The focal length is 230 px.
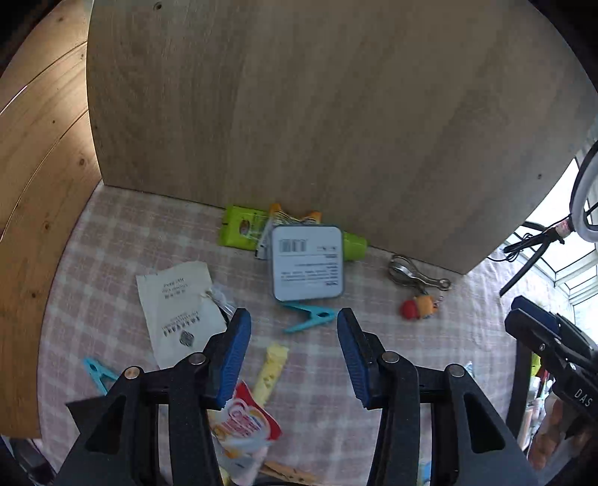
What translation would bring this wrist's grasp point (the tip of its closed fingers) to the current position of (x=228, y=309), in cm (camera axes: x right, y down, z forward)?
(-5.6, 1.2, 5.3)

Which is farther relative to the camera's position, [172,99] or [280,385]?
[280,385]

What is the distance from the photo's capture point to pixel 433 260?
0.912 feet

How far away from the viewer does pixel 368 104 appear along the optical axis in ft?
0.45

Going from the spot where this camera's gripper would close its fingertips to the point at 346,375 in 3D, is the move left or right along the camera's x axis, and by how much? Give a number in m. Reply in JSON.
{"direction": "right", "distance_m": 0.051}

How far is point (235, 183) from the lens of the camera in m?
0.21

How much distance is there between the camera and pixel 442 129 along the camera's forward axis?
0.463 feet

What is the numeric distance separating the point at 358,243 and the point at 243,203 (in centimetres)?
12.6

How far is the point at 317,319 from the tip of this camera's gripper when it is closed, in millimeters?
81

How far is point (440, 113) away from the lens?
0.13 m

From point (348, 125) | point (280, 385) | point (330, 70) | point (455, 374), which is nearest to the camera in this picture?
point (455, 374)

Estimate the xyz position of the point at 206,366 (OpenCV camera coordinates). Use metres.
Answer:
(-0.033, 0.042, 0.074)

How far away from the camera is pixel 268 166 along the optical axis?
0.19m

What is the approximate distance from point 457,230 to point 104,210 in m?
0.42

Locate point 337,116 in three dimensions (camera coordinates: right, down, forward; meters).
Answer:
(0.032, -0.105, 0.150)

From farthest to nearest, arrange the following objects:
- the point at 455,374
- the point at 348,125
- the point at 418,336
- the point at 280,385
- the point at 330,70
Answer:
the point at 418,336
the point at 280,385
the point at 348,125
the point at 330,70
the point at 455,374

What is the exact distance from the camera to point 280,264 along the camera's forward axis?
0.630 ft

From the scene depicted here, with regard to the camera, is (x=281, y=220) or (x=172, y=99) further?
(x=281, y=220)

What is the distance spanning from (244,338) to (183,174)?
17.5 centimetres

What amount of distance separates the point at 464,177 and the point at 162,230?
0.31 meters

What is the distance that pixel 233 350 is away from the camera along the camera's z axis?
8.9 centimetres

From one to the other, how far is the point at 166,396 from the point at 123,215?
0.22m

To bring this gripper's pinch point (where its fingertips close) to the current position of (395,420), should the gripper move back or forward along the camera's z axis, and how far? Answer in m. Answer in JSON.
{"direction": "back", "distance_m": 0.083}

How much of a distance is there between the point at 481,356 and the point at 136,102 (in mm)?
548

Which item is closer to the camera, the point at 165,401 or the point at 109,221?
the point at 165,401

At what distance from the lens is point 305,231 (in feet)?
0.65

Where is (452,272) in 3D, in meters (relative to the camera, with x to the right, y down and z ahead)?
(0.243, 0.029, 0.296)
